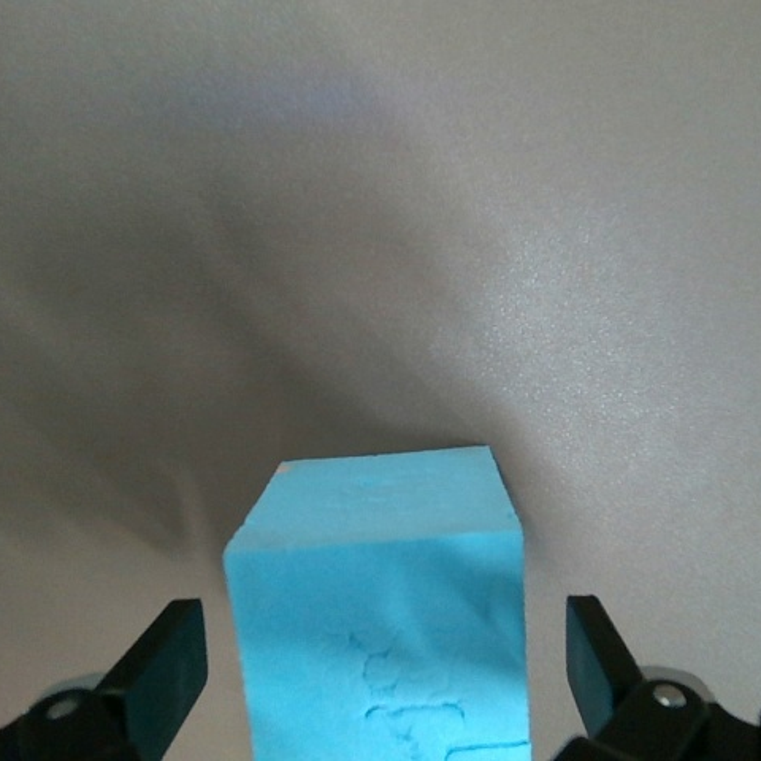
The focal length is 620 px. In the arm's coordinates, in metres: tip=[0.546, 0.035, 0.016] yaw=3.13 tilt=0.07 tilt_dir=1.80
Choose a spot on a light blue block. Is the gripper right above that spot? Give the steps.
Light blue block: pixel (376, 566)
Where the gripper would land: (386, 606)
Error right in the picture ≈ 0.001 m
Error up in the picture ≈ 0.030 m
Picture right, in the arm's axes = (cos(yaw), sin(yaw)) = (cos(3.13), sin(3.13)) = (-1.000, 0.012)
Picture up, in the arm's axes = (-sin(yaw), cos(yaw)) = (-0.012, -1.000)
Move = error right × picture right + error up × picture up = 0.001 × (-1.000, 0.012) + 0.030 × (-0.012, -1.000) = (-0.001, -0.030) m
Target = tip + move = (0.546, 0.035) + (-0.001, -0.030) = (0.545, 0.005) m
Distance to move = √((-0.001)² + (-0.030)²) = 0.030 m
Lined up (within 0.02 m)? 0.030 ≥ 0.02, so no
